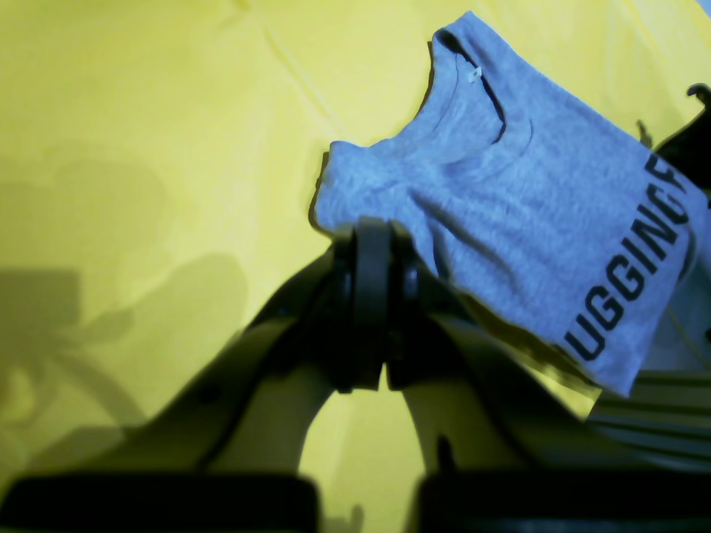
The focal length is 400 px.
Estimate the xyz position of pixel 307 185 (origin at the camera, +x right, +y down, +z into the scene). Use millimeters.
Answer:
(-28, -48, 238)

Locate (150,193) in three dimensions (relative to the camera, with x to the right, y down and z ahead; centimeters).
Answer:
(-10.3, -3.7, 20.5)

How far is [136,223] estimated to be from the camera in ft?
0.655

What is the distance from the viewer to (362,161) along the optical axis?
254mm

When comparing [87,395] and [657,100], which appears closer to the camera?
[87,395]

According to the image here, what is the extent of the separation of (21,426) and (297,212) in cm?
15.9

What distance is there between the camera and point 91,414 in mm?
179

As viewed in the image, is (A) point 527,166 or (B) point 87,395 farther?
(A) point 527,166

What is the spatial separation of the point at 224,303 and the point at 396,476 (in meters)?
0.136

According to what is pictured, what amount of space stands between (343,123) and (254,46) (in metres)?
0.068

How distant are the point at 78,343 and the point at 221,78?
0.513 ft

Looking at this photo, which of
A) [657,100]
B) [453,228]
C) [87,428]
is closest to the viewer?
[87,428]

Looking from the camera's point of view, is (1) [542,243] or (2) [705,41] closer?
(1) [542,243]

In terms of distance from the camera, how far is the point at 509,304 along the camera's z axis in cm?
27.3

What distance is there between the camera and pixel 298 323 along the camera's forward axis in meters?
0.081

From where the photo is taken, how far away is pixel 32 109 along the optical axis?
0.192 m

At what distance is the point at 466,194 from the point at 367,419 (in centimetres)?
16.6

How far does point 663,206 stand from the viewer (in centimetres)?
34.1

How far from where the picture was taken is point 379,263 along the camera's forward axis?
9.6 cm

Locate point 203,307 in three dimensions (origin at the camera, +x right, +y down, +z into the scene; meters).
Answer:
(-0.077, 0.021, 0.204)

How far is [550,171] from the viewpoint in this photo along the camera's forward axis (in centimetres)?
32.3

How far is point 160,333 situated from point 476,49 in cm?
30.6

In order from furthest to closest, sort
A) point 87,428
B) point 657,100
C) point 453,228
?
point 657,100, point 453,228, point 87,428
